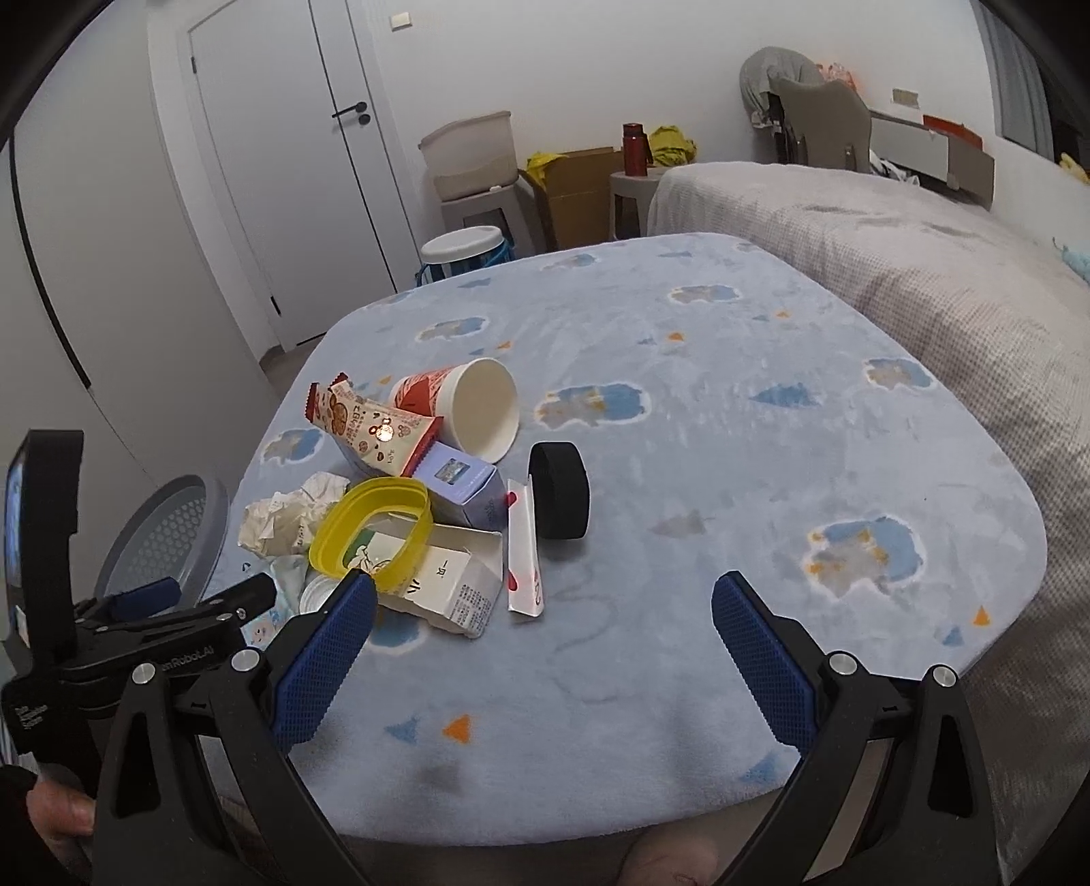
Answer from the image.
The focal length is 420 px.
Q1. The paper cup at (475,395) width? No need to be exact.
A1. Roughly 77 millimetres

